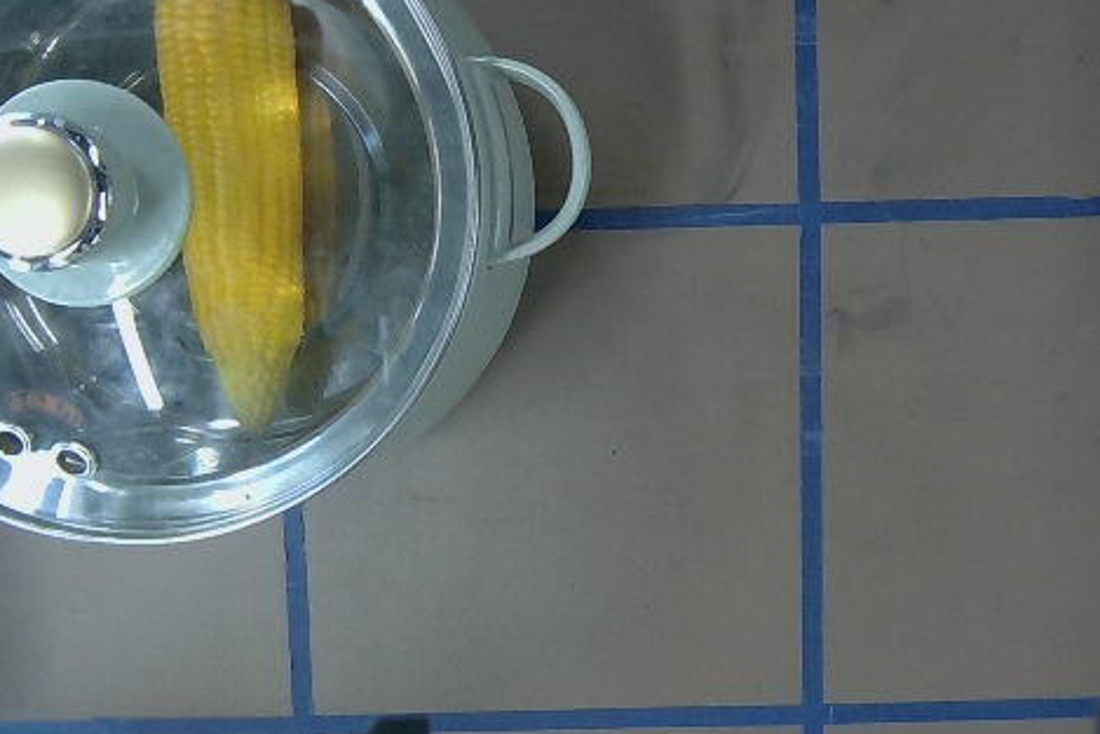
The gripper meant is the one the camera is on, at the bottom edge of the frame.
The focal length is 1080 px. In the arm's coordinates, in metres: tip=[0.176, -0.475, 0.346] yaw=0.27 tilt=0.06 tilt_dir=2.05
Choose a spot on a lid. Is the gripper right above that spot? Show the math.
Lid: pixel (130, 390)
Spot straight below the gripper: (712, 428)
Error right in the picture ≈ -0.206 m
Error up in the picture ≈ 0.033 m
Picture right, in the arm's axes = (cos(yaw), sin(yaw)) = (cos(0.27), sin(0.27)) = (0.964, 0.267)
Picture up, in the arm's axes = (-sin(yaw), cos(yaw)) = (-0.267, 0.964)
Move = error right × picture right + error up × picture up = -0.206 × (0.964, 0.267) + 0.033 × (-0.267, 0.964) = (-0.207, -0.023) m
Target = tip + move = (0.176, -0.475) + (-0.207, -0.023) = (-0.031, -0.498) m
Length of the move = √((-0.207)² + (-0.023)²) = 0.208 m
Lined up (within 0.02 m)? 0.208 ≥ 0.02, so no
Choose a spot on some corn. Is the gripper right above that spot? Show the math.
Corn: pixel (228, 73)
Spot straight below the gripper: (712, 428)
Error right in the picture ≈ -0.166 m
Error up in the picture ≈ 0.142 m
Picture right, in the arm's axes = (cos(yaw), sin(yaw)) = (cos(0.27), sin(0.27)) = (0.964, 0.267)
Picture up, in the arm's axes = (-sin(yaw), cos(yaw)) = (-0.267, 0.964)
Move = error right × picture right + error up × picture up = -0.166 × (0.964, 0.267) + 0.142 × (-0.267, 0.964) = (-0.198, 0.093) m
Target = tip + move = (0.176, -0.475) + (-0.198, 0.093) = (-0.022, -0.382) m
Length of the move = √((-0.198)² + 0.093²) = 0.219 m
Lined up (within 0.02 m)? 0.219 ≥ 0.02, so no
